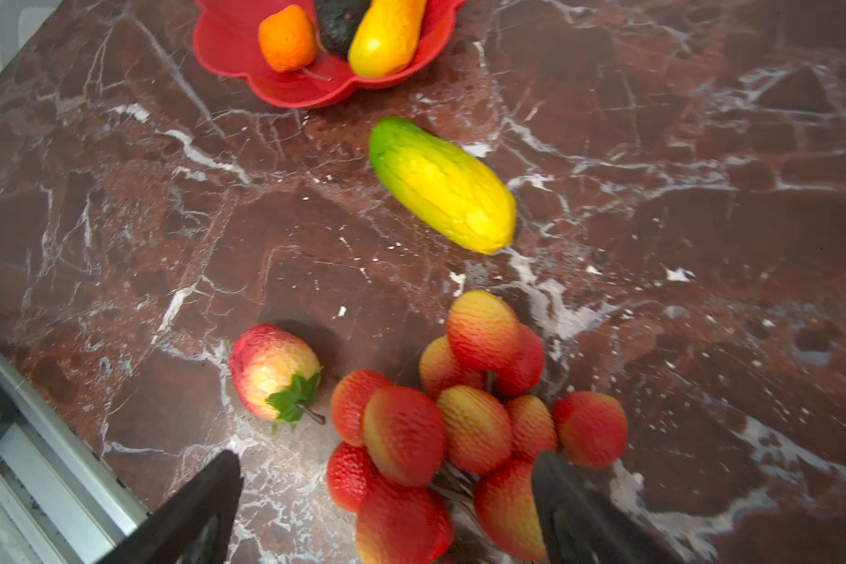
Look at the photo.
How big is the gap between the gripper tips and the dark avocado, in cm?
29.3
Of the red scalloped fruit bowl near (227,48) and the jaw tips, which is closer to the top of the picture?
the red scalloped fruit bowl near (227,48)
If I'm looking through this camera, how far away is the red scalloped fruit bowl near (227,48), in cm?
27.3
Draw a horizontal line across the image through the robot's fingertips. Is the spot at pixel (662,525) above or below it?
below
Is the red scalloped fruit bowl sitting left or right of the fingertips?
left
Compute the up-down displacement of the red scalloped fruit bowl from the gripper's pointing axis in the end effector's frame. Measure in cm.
13.4 up
